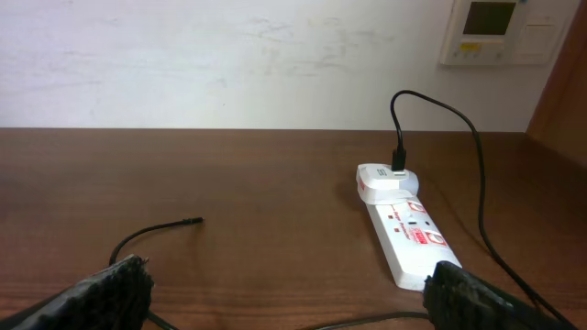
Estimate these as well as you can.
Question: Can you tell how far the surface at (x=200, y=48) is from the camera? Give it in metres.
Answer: 0.540 metres

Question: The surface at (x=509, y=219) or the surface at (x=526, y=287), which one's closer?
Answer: the surface at (x=526, y=287)

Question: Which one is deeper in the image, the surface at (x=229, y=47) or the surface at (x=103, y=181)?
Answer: the surface at (x=229, y=47)

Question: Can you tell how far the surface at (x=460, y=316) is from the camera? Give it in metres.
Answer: 0.079 metres

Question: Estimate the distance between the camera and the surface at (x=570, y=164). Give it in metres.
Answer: 0.533 metres

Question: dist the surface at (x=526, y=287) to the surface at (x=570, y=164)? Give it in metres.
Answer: 0.381 metres

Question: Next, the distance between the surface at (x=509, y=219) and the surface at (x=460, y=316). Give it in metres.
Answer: 0.396 metres

